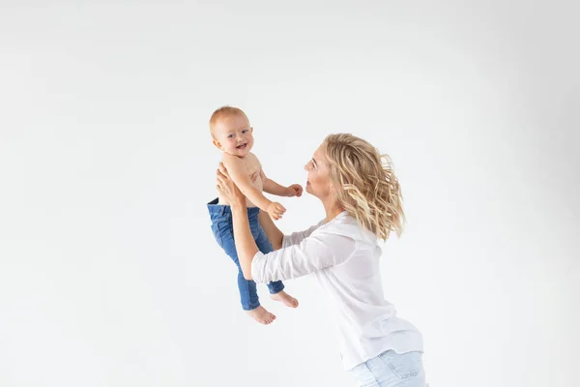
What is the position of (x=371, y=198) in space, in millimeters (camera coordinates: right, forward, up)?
(261, 2494, -17)

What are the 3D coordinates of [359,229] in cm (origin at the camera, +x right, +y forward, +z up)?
(22, 250, -12)

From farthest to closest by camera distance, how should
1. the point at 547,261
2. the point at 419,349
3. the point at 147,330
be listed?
the point at 147,330
the point at 547,261
the point at 419,349

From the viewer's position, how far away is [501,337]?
3.73 m

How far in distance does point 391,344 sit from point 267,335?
5.83ft

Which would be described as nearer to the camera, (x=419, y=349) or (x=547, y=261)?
(x=419, y=349)

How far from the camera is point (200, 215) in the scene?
4.05 metres

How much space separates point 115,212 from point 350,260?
1946 millimetres

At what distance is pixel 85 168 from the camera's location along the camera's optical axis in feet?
13.3

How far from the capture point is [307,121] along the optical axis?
388cm

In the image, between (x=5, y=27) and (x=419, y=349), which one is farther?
(x=5, y=27)

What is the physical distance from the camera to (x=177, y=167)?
400 centimetres

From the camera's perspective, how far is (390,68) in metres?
3.76

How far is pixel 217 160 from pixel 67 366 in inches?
55.8

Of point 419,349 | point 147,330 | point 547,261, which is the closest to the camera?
point 419,349

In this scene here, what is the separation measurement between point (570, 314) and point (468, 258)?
0.52 metres

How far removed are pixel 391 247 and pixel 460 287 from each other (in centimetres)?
39

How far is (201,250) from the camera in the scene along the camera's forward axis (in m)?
4.08

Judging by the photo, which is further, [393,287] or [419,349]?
[393,287]

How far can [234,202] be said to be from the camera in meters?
2.47

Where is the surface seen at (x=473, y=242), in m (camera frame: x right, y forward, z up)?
(0.87, 3.71, -0.23)

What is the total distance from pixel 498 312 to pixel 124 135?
2.06 meters

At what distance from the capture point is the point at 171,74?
155 inches
